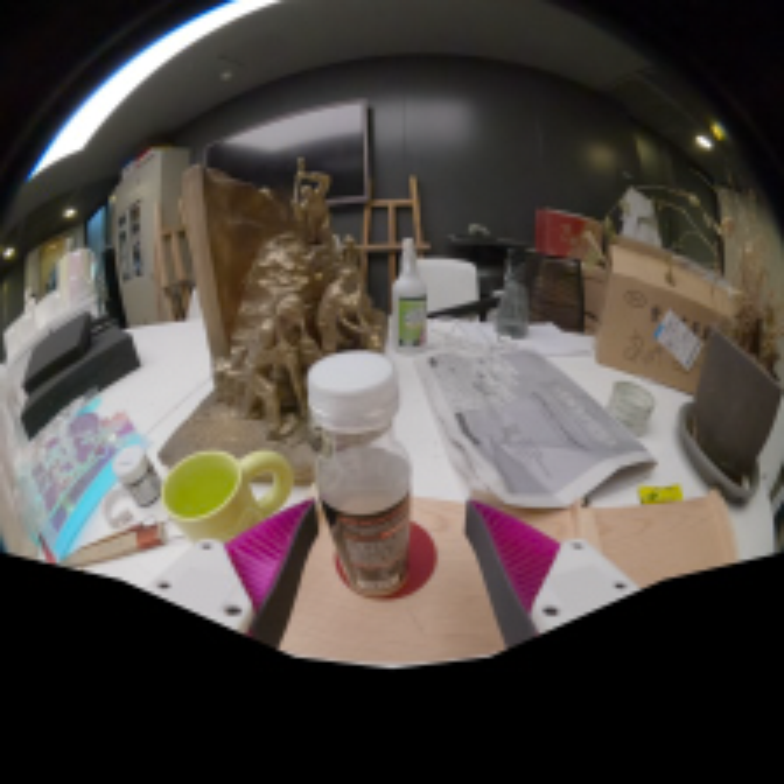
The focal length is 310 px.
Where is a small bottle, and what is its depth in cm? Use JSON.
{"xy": [362, 470], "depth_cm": 13.2}
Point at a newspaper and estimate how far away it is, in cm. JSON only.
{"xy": [519, 428], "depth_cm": 38.5}
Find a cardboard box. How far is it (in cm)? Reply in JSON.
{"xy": [642, 295], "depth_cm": 45.2}
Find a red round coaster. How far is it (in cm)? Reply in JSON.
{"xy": [421, 544], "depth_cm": 25.4}
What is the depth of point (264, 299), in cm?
41.1
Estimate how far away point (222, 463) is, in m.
0.232
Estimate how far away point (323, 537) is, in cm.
26.2
